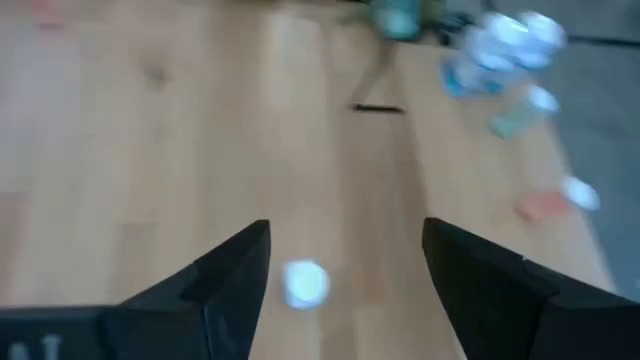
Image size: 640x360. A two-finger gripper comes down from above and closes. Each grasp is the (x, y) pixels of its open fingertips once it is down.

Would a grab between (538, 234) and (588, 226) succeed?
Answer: No

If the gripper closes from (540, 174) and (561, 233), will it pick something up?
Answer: Yes

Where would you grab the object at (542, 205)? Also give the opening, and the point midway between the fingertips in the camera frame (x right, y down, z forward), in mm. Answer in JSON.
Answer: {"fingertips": [[551, 176], [551, 227]], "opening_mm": 56, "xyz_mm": [228, 25, 311]}

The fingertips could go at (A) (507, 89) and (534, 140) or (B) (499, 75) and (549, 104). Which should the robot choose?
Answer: A

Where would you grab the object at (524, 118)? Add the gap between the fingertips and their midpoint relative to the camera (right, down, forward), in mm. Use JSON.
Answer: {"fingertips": [[502, 89], [537, 142]], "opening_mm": 68, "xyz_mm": [217, -66, 344]}

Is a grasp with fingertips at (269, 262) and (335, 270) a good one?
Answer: Yes

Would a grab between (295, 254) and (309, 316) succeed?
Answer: Yes

